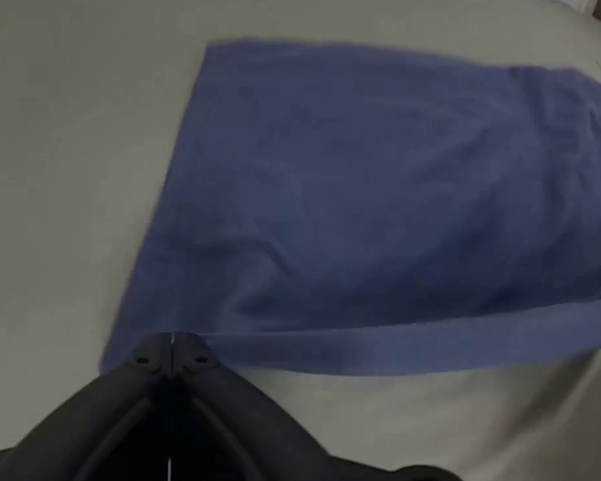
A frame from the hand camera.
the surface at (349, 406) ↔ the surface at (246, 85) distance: 294 mm
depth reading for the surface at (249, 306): 224 mm
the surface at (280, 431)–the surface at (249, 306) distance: 155 mm
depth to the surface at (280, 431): 72 mm
